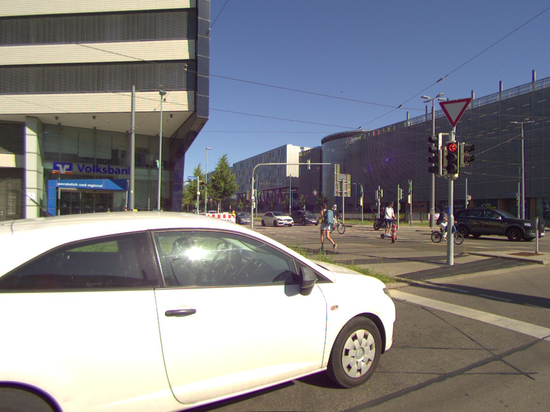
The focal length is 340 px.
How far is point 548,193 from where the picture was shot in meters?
54.6

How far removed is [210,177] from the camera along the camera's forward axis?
36.2 meters

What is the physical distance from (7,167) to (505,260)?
35.7 m

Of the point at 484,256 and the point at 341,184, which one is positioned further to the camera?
the point at 341,184

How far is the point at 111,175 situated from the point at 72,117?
8632mm

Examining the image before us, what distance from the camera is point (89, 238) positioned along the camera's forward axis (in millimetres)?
2101

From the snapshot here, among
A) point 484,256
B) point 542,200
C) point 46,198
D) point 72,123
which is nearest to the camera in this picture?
point 484,256

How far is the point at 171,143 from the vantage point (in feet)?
114

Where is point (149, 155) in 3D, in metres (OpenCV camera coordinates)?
(-12.34, -4.79, 33.56)

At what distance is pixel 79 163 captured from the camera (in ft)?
101

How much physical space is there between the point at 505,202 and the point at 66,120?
228ft

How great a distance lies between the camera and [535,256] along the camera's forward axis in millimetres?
9675

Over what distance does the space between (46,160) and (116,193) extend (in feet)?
24.2

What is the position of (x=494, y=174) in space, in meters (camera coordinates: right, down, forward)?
(40.51, -5.56, 61.88)

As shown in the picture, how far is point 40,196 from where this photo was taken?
29126mm

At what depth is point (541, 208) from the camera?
55.5 m

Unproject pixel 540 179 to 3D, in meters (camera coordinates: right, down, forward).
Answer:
(43.94, -4.31, 55.34)

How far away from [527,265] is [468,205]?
66.2 meters

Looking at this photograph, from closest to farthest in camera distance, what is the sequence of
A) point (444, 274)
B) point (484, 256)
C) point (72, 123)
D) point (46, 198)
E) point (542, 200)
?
point (444, 274), point (484, 256), point (46, 198), point (72, 123), point (542, 200)

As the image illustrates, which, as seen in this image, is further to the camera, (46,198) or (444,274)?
(46,198)

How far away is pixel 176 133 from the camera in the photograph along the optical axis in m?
33.3

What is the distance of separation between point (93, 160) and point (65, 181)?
12.4 feet

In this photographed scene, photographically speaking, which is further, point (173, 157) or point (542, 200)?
point (542, 200)
